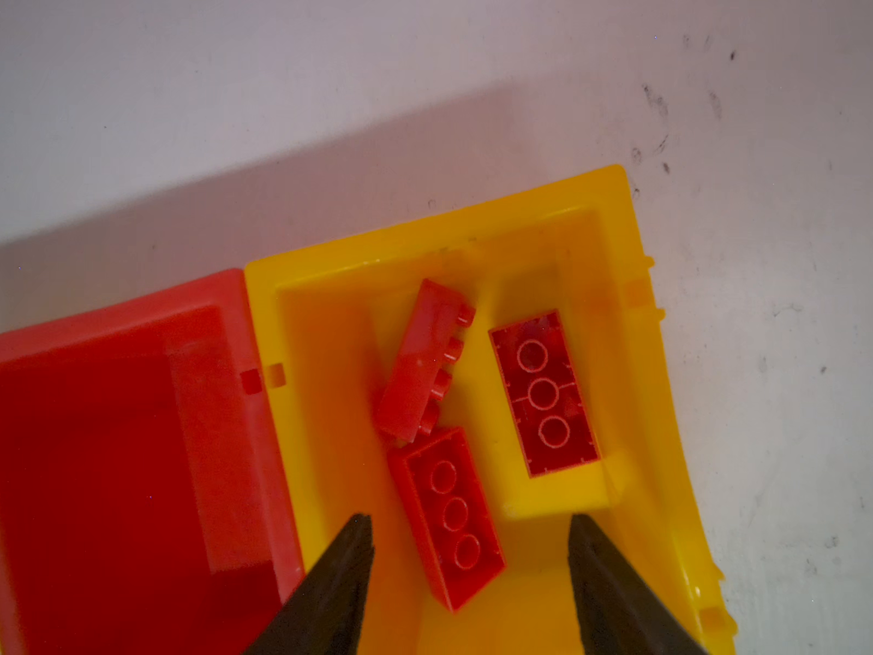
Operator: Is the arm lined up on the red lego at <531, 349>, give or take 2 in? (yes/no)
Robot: yes
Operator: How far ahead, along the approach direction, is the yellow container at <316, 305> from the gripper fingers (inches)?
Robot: about 2.4 in
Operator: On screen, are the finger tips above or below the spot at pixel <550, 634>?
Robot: above
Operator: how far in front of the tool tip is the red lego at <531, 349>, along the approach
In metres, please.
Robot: about 0.077 m
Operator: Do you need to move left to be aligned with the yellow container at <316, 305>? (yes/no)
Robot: yes
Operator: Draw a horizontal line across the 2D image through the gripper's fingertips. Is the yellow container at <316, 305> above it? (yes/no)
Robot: yes
